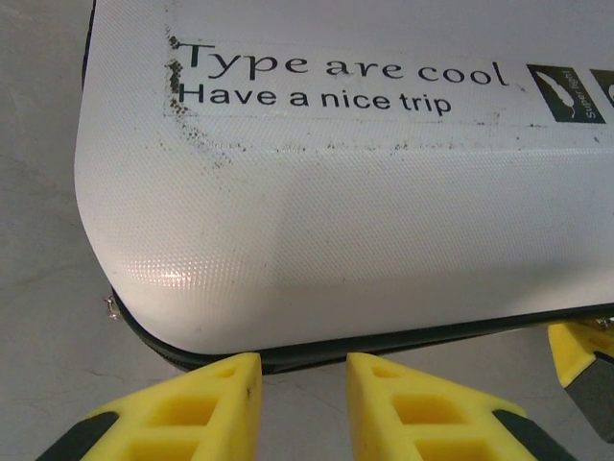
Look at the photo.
The luggage seen at <366, 231> sits 10 cm from the camera.
Between pixel <169, 407> and pixel <186, 110>, the object deeper in the scene is pixel <186, 110>.
Pixel <63, 175> sits 31 cm from the camera.
